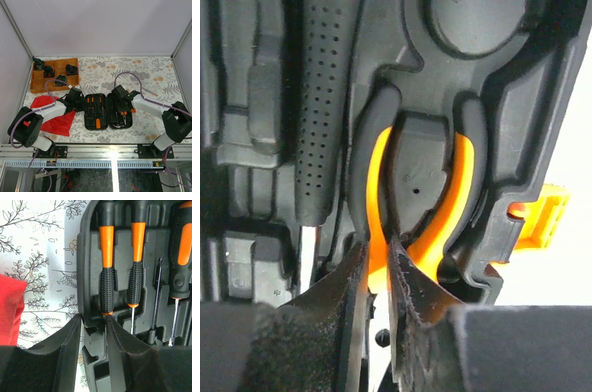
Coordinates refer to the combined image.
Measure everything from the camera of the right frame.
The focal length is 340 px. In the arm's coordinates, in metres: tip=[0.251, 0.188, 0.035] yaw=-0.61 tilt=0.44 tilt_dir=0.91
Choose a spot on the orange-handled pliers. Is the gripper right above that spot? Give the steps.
Orange-handled pliers: pixel (456, 195)
Spot straight below the gripper: (376, 246)
Offset right in the picture ≈ 0.032 m
Offset up in the picture ≈ 0.027 m
Picture right, in the arm's axes = (cos(yaw), sin(yaw)) = (cos(-0.61), sin(-0.61)) = (0.820, -0.573)
Picture up, in the arm's axes = (-sin(yaw), cos(yaw)) = (0.573, 0.820)
Move = offset right × picture right + offset up × picture up = 0.032 × (0.820, -0.573) + 0.027 × (0.573, 0.820) = (0.042, 0.004) m
Goal = tip + move = (0.251, 0.188) + (0.042, 0.004) = (0.293, 0.192) m
Distance to move = √(0.042² + 0.004²) = 0.042 m
Lined up (within 0.02 m)? 0.042 ≥ 0.02, so no
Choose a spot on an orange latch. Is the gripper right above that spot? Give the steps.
Orange latch: pixel (541, 221)
Spot straight below the gripper: (376, 246)
Offset right in the picture ≈ 0.087 m
Offset up in the picture ≈ -0.001 m
Picture right, in the arm's axes = (cos(yaw), sin(yaw)) = (cos(-0.61), sin(-0.61)) = (0.820, -0.573)
Picture up, in the arm's axes = (-sin(yaw), cos(yaw)) = (0.573, 0.820)
Move = offset right × picture right + offset up × picture up = 0.087 × (0.820, -0.573) + (-0.001) × (0.573, 0.820) = (0.071, -0.051) m
Goal = tip + move = (0.251, 0.188) + (0.071, -0.051) = (0.322, 0.137) m
Distance to move = √(0.071² + (-0.051)²) = 0.087 m
Lined up (within 0.02 m)? 0.087 ≥ 0.02, so no
